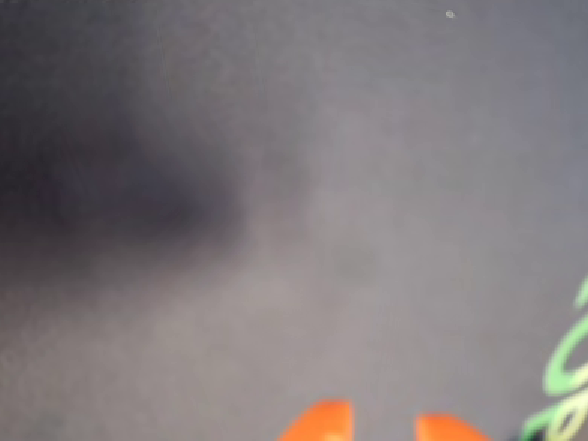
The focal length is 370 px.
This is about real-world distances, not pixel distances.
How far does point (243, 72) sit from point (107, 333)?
120 mm

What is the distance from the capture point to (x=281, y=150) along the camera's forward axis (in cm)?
16.3

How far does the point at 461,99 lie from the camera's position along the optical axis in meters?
0.184

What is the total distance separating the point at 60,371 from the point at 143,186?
8.7 centimetres

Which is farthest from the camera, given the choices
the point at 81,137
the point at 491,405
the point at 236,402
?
the point at 491,405

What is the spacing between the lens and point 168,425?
187 mm

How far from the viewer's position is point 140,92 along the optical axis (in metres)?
0.141

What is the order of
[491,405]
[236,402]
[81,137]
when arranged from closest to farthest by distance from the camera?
[81,137] → [236,402] → [491,405]

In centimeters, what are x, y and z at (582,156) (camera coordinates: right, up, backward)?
(19.0, 4.2, -22.9)

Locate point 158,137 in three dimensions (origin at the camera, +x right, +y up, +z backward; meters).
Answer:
(-0.048, 0.029, -0.146)

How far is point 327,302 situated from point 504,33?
0.527 ft

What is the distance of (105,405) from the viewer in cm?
17.3

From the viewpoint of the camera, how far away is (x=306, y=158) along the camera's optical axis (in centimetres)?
16.7

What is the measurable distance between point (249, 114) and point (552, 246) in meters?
0.236

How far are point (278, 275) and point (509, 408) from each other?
0.286 m

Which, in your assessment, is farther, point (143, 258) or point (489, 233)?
point (489, 233)

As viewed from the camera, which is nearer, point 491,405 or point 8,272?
point 8,272

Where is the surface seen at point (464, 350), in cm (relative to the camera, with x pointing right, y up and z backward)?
(12.8, -9.8, -25.5)

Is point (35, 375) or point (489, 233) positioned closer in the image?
point (35, 375)

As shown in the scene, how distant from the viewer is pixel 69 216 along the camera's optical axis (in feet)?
0.476

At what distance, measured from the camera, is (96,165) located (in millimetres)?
143

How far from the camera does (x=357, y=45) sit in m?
0.160

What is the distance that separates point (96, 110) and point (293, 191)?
7.6 centimetres
